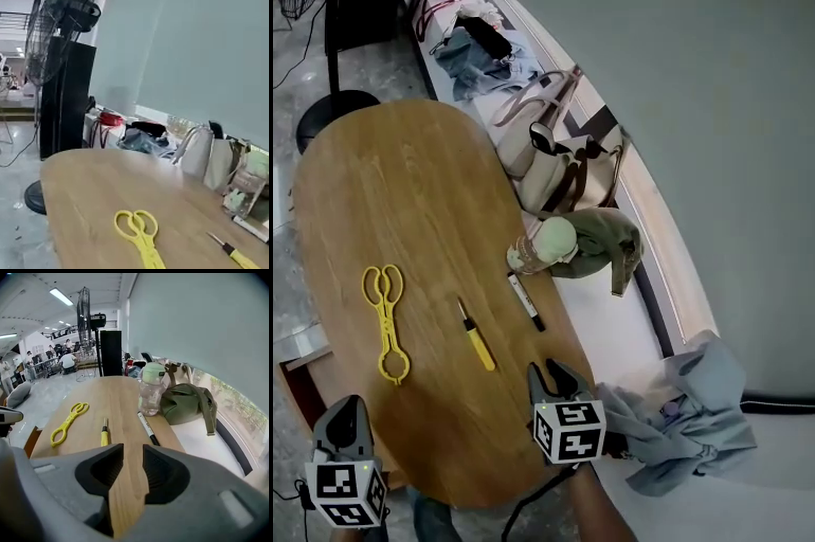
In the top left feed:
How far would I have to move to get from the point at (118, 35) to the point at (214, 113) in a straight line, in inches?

62.9 in.

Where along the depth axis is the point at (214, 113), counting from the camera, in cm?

85.5 cm.

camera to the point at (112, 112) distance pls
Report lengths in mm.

1896 mm.

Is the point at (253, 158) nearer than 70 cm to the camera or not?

Yes.

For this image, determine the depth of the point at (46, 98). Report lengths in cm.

146.8 cm.

